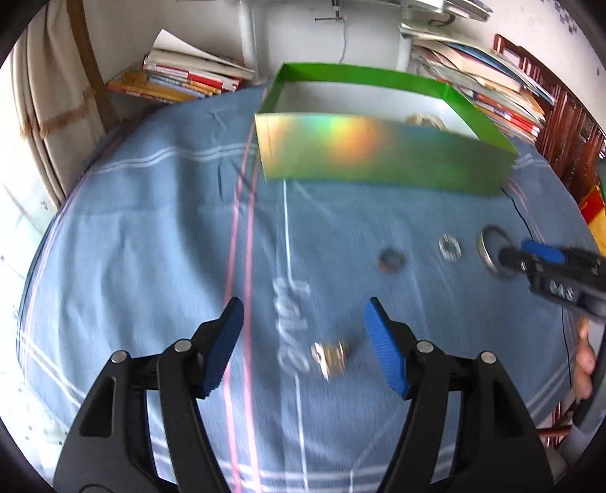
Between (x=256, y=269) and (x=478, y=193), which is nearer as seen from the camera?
(x=256, y=269)

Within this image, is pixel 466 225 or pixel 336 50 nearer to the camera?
pixel 466 225

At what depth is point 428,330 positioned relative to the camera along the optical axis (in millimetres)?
141

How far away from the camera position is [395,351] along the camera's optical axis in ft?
0.238

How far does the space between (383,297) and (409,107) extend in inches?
12.80

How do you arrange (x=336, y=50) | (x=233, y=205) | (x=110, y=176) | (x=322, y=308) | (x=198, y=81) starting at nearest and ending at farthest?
(x=322, y=308), (x=233, y=205), (x=110, y=176), (x=198, y=81), (x=336, y=50)

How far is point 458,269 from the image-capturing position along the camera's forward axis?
0.546 ft

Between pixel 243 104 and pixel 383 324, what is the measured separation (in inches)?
15.39

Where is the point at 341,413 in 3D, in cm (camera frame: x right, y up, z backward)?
(2.4, -10.6, -11.3)

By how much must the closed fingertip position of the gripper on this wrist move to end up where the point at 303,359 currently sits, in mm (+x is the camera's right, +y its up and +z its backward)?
(1, -40, -4)

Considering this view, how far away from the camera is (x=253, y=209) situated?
206mm

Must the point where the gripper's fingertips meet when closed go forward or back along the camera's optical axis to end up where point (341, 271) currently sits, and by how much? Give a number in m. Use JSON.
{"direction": "forward", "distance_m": 0.040}

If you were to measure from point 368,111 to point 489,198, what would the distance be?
0.755 ft

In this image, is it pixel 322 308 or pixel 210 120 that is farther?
pixel 210 120

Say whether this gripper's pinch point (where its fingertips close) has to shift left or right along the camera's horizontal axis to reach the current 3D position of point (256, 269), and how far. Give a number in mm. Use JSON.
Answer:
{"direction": "left", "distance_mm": 34}

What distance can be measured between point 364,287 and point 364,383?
2.71 inches

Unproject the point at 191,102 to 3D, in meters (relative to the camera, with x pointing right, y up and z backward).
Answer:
(-0.217, 0.269, -0.360)

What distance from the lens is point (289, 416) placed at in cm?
11.3

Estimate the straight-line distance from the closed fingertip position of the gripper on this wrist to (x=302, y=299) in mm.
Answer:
29

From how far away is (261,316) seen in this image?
15.1cm

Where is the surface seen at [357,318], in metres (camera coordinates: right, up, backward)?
(0.037, -0.053, -0.149)

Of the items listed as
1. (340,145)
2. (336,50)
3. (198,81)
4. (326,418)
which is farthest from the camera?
(336,50)

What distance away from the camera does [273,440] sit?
10.3 cm

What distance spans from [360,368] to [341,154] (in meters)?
0.169

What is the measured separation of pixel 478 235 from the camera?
0.608 feet

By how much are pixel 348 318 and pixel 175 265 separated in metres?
0.143

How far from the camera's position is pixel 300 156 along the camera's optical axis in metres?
0.199
